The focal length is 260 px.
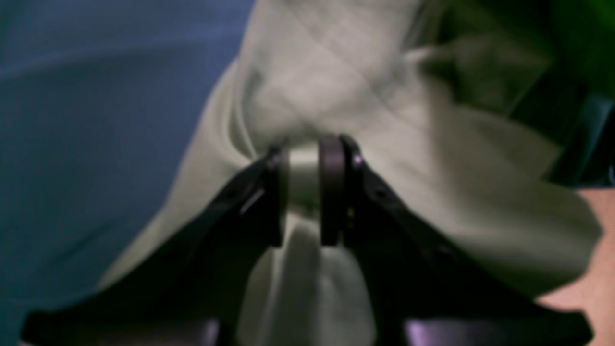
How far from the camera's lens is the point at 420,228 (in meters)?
0.069

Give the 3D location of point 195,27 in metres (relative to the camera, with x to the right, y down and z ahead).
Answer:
(-0.071, -0.090, 0.158)

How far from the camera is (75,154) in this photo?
0.143 metres

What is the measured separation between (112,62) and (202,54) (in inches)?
2.01

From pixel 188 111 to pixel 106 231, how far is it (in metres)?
0.080

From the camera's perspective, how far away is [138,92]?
150 millimetres

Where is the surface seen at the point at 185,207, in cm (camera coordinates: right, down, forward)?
(-7.2, 1.8, 14.7)

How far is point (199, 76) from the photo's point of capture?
156 millimetres

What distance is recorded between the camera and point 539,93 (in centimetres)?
16.6

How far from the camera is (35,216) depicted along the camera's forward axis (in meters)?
0.138

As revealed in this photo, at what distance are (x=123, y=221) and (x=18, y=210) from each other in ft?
0.177

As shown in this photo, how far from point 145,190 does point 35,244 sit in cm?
6.2

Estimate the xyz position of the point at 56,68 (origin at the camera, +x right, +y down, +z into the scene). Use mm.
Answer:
(-145, -61, 145)

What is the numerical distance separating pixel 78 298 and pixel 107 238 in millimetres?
34

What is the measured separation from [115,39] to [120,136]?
0.058 metres

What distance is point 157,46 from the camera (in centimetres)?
15.4

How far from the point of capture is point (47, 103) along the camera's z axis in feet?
0.470

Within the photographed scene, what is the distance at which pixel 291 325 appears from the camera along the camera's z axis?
5.68 inches
